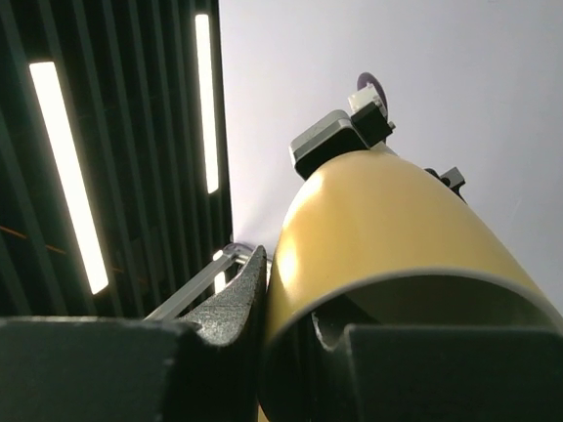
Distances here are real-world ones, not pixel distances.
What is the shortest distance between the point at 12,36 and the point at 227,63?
114.7cm

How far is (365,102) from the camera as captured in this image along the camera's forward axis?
225 millimetres

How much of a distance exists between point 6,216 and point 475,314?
2051mm

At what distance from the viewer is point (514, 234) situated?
720mm

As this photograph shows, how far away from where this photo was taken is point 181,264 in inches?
111.34

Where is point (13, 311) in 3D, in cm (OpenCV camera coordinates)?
(-125.0, 46.7, 179.2)

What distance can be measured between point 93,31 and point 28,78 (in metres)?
0.45

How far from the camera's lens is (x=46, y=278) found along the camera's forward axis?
182.8 cm

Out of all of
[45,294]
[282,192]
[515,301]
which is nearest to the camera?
[515,301]

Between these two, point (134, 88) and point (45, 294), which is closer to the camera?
point (45, 294)

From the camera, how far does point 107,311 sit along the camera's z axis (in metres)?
2.32

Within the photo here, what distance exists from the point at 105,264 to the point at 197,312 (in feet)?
7.33

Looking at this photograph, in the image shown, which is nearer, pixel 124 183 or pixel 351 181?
pixel 351 181

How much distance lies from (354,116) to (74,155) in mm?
1821

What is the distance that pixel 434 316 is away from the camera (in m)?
0.16

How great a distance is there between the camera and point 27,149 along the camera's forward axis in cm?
169.4

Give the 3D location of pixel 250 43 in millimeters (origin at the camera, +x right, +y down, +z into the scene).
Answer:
(-64, -347, 790)

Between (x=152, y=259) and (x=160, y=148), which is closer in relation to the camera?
(x=160, y=148)

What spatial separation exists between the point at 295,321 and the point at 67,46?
80.52 inches

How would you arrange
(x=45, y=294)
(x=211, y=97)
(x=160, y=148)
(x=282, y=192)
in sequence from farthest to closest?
(x=211, y=97) > (x=160, y=148) > (x=45, y=294) > (x=282, y=192)

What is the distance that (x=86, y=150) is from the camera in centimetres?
193.9

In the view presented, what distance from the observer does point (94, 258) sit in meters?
2.03

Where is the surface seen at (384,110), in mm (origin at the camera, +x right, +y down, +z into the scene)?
(60, -58, 220)
